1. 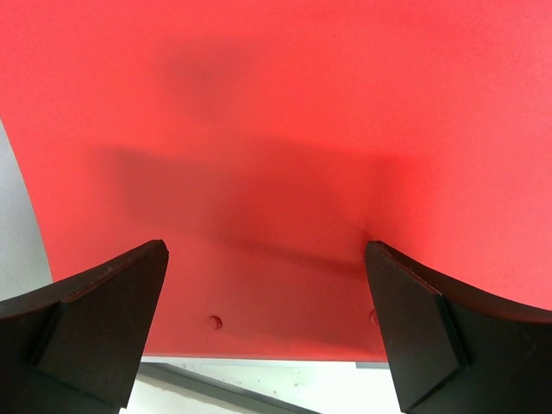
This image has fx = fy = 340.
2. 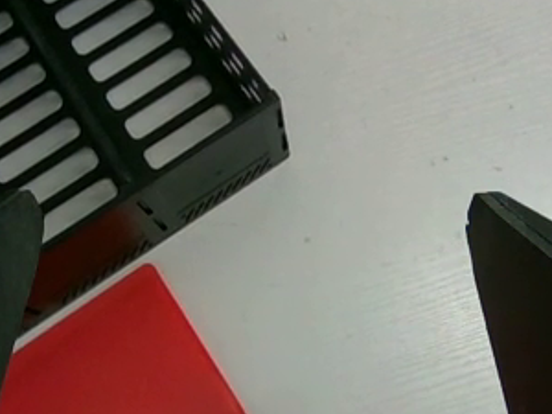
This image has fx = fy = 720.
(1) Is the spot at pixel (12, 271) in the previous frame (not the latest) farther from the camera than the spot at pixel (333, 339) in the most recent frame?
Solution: No.
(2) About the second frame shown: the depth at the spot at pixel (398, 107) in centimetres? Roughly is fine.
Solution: 43 cm.
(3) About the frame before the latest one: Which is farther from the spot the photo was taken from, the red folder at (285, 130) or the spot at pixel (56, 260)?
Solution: The spot at pixel (56, 260).
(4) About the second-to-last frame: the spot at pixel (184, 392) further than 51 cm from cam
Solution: No.
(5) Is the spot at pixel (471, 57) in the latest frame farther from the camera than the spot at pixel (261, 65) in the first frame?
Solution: Yes.
